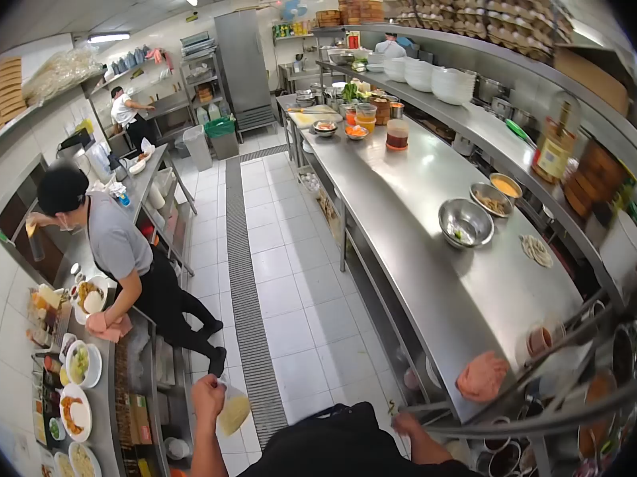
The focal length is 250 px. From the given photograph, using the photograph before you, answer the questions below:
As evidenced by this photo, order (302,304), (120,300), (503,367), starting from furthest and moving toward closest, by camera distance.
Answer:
(302,304), (120,300), (503,367)

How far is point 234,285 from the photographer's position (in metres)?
1.869

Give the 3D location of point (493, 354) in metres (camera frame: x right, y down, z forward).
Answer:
(0.551, 0.363, 0.553)

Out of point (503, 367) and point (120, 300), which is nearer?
point (503, 367)

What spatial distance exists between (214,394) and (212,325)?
4.203 feet

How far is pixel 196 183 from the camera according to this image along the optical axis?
9.716 feet

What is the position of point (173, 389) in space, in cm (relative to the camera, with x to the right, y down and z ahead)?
(-89.9, 95.1, 110.9)

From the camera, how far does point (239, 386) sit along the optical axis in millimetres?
1301

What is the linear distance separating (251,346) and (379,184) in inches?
52.17

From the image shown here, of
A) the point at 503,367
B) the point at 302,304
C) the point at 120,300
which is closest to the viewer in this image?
the point at 503,367

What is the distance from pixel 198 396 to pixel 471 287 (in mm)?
882

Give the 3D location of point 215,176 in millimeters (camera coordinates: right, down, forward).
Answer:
(-1377, -837, 3014)

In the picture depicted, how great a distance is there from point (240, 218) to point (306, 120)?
125.2 cm

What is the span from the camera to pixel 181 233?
2056mm

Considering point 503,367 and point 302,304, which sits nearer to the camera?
point 503,367

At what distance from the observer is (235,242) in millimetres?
2226

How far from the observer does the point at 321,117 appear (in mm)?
1823

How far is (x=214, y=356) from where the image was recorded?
54.95 inches

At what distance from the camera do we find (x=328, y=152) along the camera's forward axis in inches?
57.54

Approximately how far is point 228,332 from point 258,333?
222 mm

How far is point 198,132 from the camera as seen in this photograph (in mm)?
2904

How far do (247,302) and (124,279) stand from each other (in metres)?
1.185

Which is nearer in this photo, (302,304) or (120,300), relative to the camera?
(120,300)
